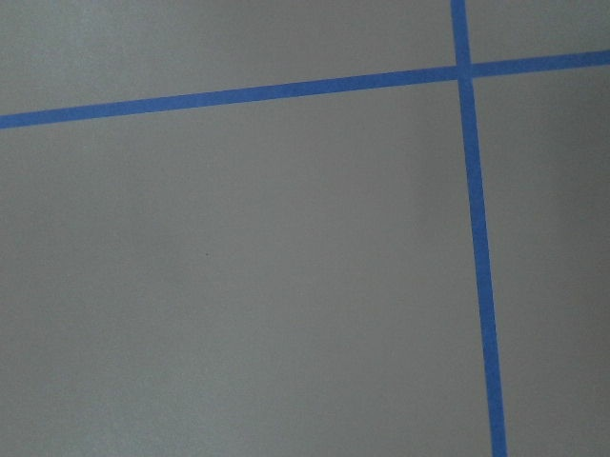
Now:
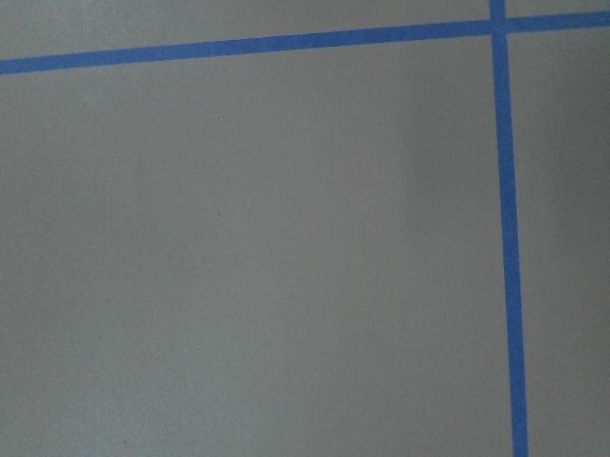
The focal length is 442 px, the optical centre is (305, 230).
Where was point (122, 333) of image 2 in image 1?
[118, 369]
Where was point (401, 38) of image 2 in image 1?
[373, 85]
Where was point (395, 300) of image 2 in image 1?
[377, 330]
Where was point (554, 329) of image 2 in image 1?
[530, 355]
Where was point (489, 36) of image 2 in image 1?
[456, 81]
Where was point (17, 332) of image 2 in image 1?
[19, 371]
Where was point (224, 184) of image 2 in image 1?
[212, 225]
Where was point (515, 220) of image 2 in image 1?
[487, 251]
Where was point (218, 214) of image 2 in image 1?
[207, 253]
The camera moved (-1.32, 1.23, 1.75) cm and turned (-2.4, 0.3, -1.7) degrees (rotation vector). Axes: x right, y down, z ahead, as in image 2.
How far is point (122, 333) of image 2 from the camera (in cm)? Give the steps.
Same point in image 1: (118, 369)
Lens distortion: small
Corrected for the turn = (118, 369) rotated by (2.4, -0.3, 1.7) degrees = (114, 344)
Parallax in y = 344 - 333 = 11 px
Pixels from centre = 344 - 230 = 114 px
Depth = (focal length * move down - pixels from centre * move ahead) / parallax = (442 * 1.23 - 114 * 1.75) / 11 = (543.66 - 199.5) / 11 = 344.16 / 11 = 31.3 cm
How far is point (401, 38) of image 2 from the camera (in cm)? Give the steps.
Same point in image 1: (373, 85)
Lens distortion: small
Corrected for the turn = (373, 85) rotated by (2.4, -0.3, 1.7) degrees = (376, 66)
Parallax in y = 66 - 38 = 28 px
Pixels from centre = 66 - 230 = -164 px
Depth = (focal length * move down - pixels from centre * move ahead) / parallax = (442 * 1.23 - (-164) * 1.75) / 28 = (543.66 - (-287)) / 28 = 830.66 / 28 = 29.7 cm
